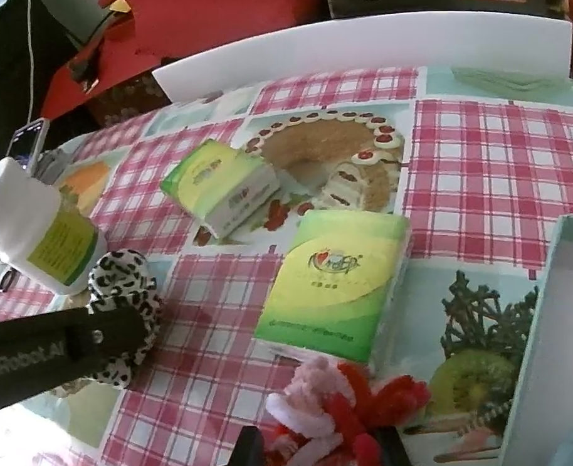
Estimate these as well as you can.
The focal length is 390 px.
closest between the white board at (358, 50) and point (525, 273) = point (525, 273)
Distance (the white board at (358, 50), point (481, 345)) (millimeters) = 270
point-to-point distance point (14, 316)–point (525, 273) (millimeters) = 355
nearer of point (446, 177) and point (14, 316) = point (446, 177)
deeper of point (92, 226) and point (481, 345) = point (92, 226)
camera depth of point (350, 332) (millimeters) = 125
